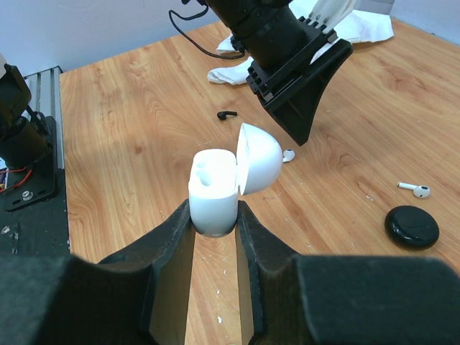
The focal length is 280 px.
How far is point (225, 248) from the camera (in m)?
0.32
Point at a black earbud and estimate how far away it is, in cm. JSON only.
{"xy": [223, 114], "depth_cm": 44.9}
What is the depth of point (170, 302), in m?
0.08
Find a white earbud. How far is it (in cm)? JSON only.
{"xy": [420, 190], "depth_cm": 31.9}
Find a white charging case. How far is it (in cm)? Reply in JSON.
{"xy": [218, 172], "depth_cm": 11.6}
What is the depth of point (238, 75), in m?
0.51
